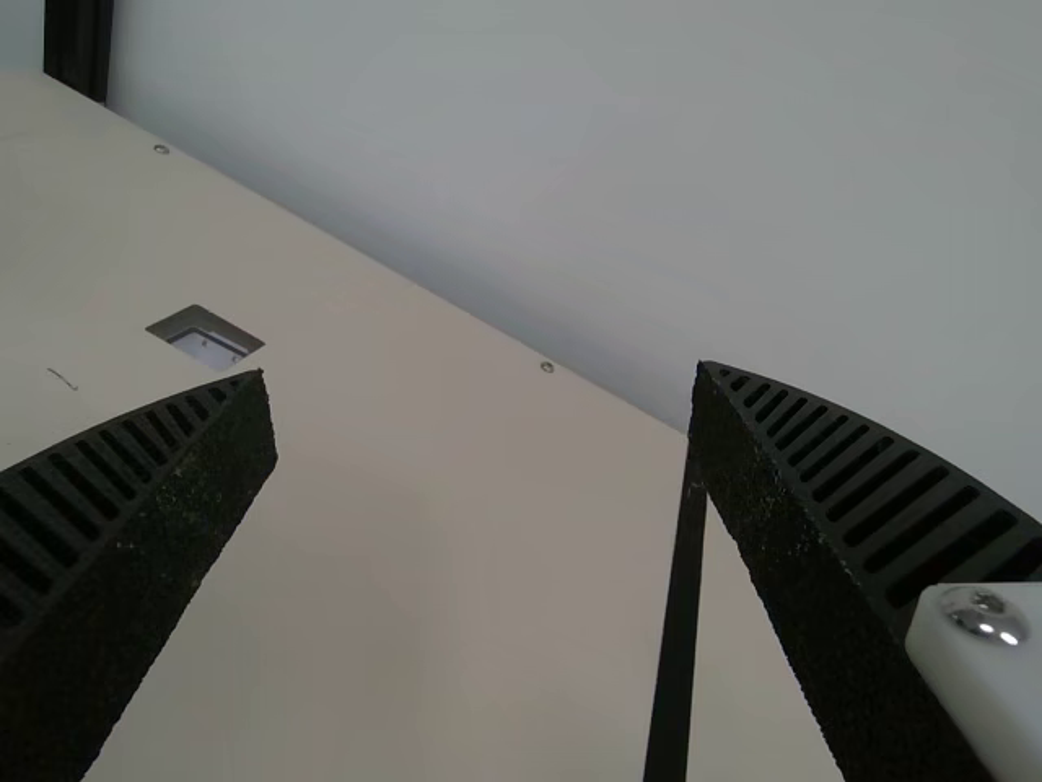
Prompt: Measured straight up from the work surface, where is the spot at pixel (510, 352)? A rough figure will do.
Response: 0 mm

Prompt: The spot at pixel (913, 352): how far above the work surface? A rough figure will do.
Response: 164 mm

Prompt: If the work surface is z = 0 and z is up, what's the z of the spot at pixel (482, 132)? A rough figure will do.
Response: 147 mm

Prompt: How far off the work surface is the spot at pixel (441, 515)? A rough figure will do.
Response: 0 mm

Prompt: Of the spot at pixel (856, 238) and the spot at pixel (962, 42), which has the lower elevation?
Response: The spot at pixel (856, 238)

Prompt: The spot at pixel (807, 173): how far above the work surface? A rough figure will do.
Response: 251 mm

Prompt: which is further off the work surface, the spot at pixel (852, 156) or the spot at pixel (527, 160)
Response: The spot at pixel (852, 156)

